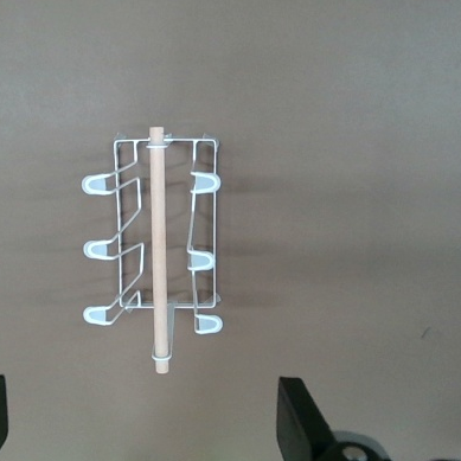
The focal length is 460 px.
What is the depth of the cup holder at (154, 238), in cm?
46.0
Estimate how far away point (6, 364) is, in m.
0.678
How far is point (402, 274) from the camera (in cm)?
62.3
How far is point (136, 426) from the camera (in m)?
0.690
